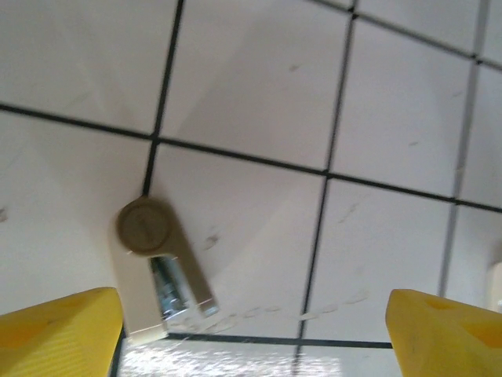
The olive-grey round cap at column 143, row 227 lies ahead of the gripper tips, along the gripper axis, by 4 centimeters.
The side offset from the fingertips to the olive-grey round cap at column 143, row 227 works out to 5 centimeters left.
